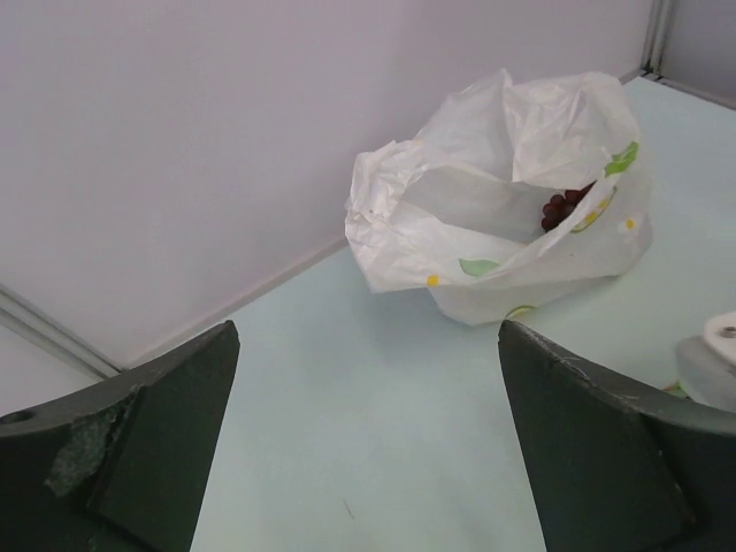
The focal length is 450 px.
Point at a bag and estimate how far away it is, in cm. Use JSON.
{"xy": [506, 197], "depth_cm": 54.1}
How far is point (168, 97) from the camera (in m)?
0.556
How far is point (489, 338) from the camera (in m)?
0.594
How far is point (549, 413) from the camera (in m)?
0.107
